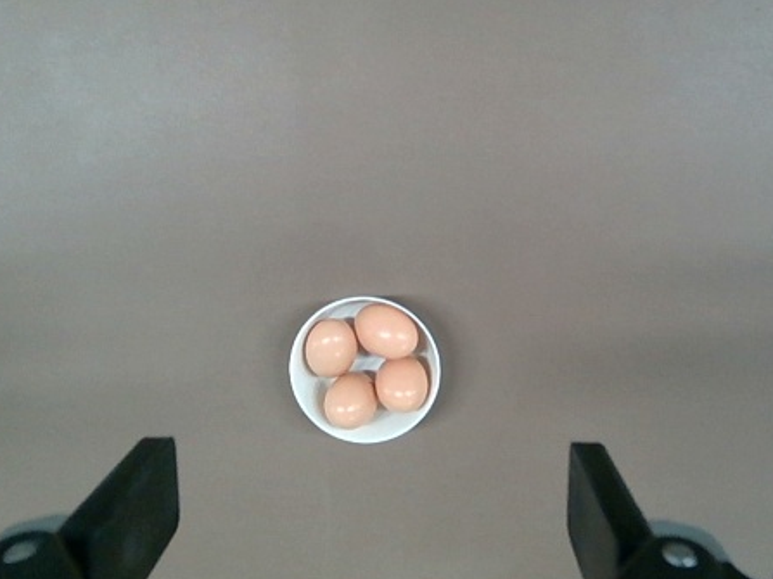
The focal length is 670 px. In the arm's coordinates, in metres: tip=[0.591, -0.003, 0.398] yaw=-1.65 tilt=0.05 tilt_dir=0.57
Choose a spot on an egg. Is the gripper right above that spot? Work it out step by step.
Egg: pixel (386, 330)
Going straight down, the gripper lands at: (420, 249)
Error right in the image ≈ -0.026 m
Error up in the image ≈ -0.058 m
Image right, in the arm's axes = (cos(yaw), sin(yaw)) = (cos(-1.65), sin(-1.65)) = (-0.079, -0.997)
Image up, in the arm's axes = (-sin(yaw), cos(yaw)) = (0.997, -0.079)
Move = error right × image right + error up × image up = -0.026 × (-0.079, -0.997) + (-0.058) × (0.997, -0.079) = (-0.056, 0.031) m
Goal = tip + move = (0.591, -0.003) + (-0.056, 0.031) = (0.535, 0.028) m
Length of the move = √((-0.056)² + 0.031²) = 0.064 m
Lined up (within 0.02 m)? 0.064 ≥ 0.02, so no
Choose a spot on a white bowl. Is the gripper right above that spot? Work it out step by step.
White bowl: pixel (389, 426)
Going straight down, the gripper lands at: (420, 249)
Error right in the image ≈ -0.026 m
Error up in the image ≈ -0.137 m
Image right, in the arm's axes = (cos(yaw), sin(yaw)) = (cos(-1.65), sin(-1.65)) = (-0.079, -0.997)
Image up, in the arm's axes = (-sin(yaw), cos(yaw)) = (0.997, -0.079)
Move = error right × image right + error up × image up = -0.026 × (-0.079, -0.997) + (-0.137) × (0.997, -0.079) = (-0.135, 0.037) m
Goal = tip + move = (0.591, -0.003) + (-0.135, 0.037) = (0.456, 0.034) m
Length of the move = √((-0.135)² + 0.037²) = 0.140 m
Lined up (within 0.02 m)? 0.140 ≥ 0.02, so no
